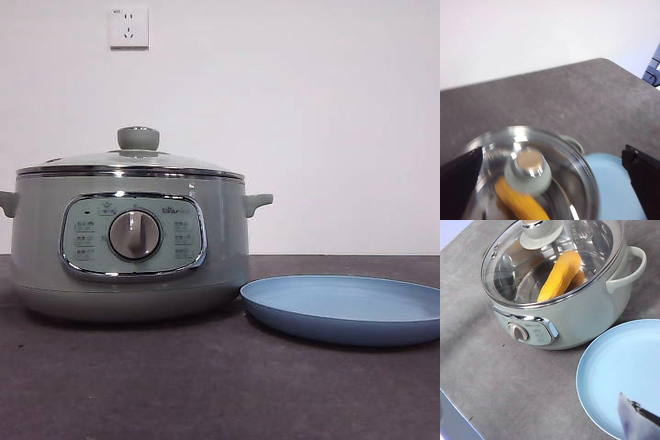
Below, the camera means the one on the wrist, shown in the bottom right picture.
EE-frame delta to the yellow-orange corn seen at <559, 277> ... right: 0.047 meters, up: 0.039 meters, forward: 0.348 meters
Image up/down needed from the gripper axis for the lid seen at <573, 243> ... up
tool tip to the plate seen at <647, 379> along axis ... 0.229 meters
forward reach from fingertips to the lid seen at <573, 243> ... 0.404 meters
gap fingertips the steamer seen at <573, 316> ... 0.266 meters
lateral correction for the plate seen at <647, 379> ... right
